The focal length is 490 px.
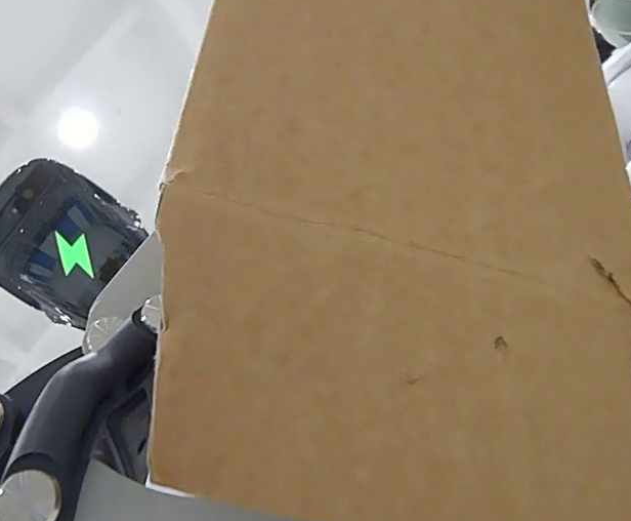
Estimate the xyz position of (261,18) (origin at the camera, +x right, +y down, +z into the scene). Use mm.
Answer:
(-9, -38, 73)

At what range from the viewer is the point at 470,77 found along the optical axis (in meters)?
0.075

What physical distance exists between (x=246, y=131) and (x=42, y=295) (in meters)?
0.513

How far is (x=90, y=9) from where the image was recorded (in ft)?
10.055

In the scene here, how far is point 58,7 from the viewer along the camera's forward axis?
2915 millimetres

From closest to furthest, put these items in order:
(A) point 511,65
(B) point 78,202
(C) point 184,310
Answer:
1. (C) point 184,310
2. (A) point 511,65
3. (B) point 78,202

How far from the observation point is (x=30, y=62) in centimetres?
297.2

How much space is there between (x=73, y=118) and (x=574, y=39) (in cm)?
392.8

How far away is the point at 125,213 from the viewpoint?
1.763ft

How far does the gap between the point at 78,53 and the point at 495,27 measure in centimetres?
384.0

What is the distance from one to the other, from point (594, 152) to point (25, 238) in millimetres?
534

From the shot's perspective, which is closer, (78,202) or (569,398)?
(569,398)

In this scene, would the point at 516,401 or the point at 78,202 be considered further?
the point at 78,202

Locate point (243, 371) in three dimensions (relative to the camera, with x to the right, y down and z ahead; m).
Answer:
(-0.009, 0.012, 0.056)

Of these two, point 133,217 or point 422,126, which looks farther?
point 133,217

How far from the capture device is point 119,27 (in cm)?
317.7

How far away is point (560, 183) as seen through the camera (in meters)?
0.073

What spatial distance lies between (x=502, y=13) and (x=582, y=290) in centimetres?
4.7

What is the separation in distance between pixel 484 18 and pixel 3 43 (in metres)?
3.728

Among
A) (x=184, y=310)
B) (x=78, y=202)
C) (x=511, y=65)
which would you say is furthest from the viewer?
(x=78, y=202)

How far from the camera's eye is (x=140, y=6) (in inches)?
126.95

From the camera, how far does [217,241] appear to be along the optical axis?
5.9 centimetres

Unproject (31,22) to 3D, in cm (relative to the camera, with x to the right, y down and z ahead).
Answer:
(-195.2, -158.1, 284.6)
